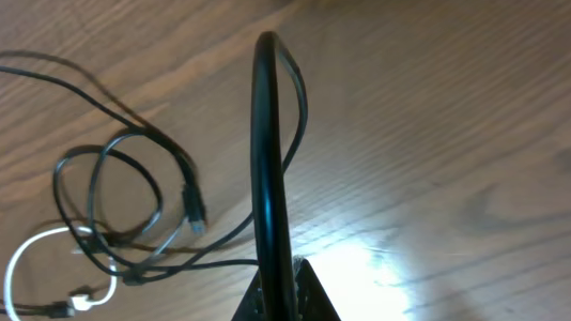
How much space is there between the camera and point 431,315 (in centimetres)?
28.7

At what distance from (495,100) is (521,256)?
12.4 cm

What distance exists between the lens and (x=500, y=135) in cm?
25.9

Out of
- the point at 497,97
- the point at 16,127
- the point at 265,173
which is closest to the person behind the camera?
the point at 265,173

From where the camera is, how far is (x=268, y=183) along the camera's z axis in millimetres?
66

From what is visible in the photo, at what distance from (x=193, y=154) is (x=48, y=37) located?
15.3 cm

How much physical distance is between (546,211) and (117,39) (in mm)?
360

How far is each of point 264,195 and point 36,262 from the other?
1.169 feet

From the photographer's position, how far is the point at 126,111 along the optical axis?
0.936ft

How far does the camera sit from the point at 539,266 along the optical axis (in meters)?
0.271

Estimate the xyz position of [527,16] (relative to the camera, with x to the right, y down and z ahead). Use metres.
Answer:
(0.167, -0.099, 0.244)

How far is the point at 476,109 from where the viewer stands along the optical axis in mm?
258

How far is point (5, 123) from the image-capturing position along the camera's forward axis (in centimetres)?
29.9

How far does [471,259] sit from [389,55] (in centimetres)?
17.2

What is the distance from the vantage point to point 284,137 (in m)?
0.276

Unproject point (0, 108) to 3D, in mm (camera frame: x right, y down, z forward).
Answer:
(-251, -46, 297)

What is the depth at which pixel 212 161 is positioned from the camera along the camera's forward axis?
285mm

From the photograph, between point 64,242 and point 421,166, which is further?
point 64,242

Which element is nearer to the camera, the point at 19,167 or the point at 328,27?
the point at 328,27

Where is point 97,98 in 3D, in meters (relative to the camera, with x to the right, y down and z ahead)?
(-0.157, -0.051, 0.286)

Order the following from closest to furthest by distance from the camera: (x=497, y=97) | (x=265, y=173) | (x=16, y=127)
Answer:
(x=265, y=173)
(x=497, y=97)
(x=16, y=127)

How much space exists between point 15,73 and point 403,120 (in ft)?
1.063
